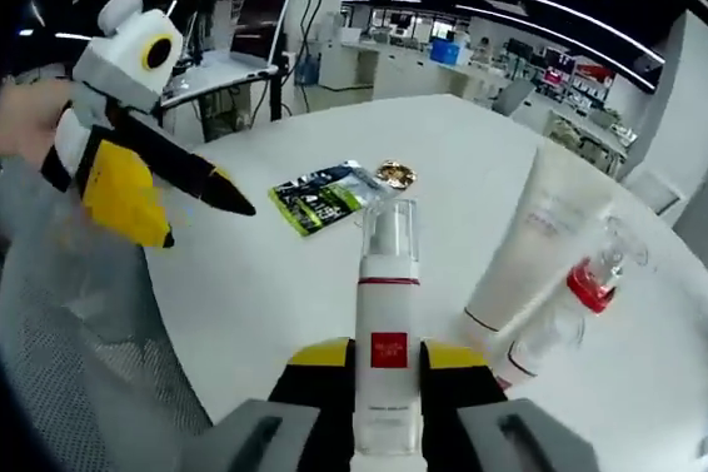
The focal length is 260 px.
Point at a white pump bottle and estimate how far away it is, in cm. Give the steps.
Pixel: (388, 301)
Edges: (355, 325), (412, 325)
Size in the image = 412 - 355 = 57 px
Physical size ≈ 2.3 cm
Distance = focal length × physical size / size in the image = 260 × 2.3 / 57 = 10.5 cm
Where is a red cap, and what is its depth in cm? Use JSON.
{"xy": [578, 292], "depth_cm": 13.3}
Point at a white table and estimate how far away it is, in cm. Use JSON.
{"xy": [280, 301], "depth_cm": 23.2}
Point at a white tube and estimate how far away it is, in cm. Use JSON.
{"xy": [543, 238], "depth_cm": 14.7}
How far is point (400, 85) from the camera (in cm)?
262.3
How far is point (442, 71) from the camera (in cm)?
232.8
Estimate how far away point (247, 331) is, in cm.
20.0
